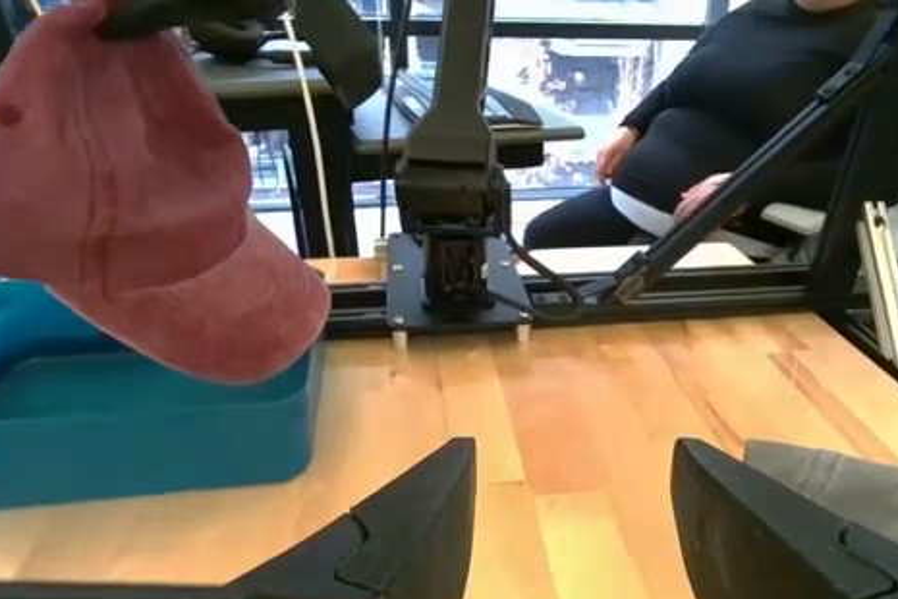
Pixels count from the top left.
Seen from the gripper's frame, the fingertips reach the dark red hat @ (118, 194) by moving 7.9 inches to the left, 1.0 inches up and 8.4 inches forward.
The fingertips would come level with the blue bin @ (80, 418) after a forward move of 8.2 inches.
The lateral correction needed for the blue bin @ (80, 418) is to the left.
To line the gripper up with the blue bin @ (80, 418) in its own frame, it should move 9.6 inches to the left and 3.6 inches down.
